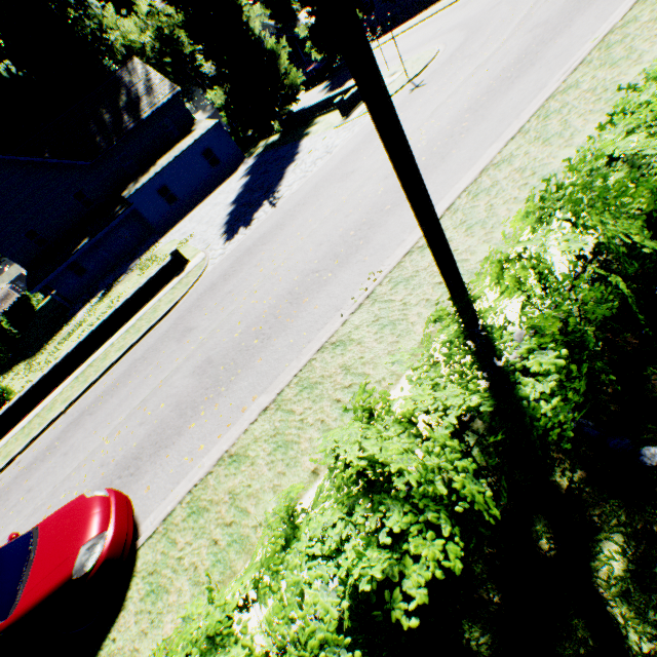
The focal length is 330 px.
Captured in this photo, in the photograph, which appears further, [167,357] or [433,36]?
[433,36]

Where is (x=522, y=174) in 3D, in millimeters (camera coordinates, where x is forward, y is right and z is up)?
(6438, 3792, 3028)

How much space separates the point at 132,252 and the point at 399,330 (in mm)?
32040

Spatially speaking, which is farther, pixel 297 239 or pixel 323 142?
pixel 323 142

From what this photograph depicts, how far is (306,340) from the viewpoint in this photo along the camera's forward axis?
6934 mm

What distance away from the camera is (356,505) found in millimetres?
2318

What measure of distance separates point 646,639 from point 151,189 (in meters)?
32.7

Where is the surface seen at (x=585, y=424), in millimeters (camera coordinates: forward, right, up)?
(3291, 2576, -962)

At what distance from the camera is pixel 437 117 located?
1101 centimetres

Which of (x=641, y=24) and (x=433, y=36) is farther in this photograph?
(x=433, y=36)

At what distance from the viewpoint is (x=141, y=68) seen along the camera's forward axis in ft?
102

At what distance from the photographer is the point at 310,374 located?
5992mm

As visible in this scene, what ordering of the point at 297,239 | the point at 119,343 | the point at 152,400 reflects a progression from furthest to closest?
the point at 119,343, the point at 297,239, the point at 152,400

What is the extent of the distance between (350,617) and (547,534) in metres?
2.04

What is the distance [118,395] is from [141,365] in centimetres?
113

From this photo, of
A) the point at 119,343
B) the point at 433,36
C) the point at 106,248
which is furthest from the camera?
the point at 106,248

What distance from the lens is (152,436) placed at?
7730 millimetres

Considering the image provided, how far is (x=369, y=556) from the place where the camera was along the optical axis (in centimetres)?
212

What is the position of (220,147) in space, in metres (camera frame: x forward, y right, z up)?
(28.69, -9.46, 15.82)

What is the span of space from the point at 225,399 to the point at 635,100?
25.4ft

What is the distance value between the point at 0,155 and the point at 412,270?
34633 mm

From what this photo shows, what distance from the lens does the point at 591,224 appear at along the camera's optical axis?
2703mm

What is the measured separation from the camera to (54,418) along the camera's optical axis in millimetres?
12039
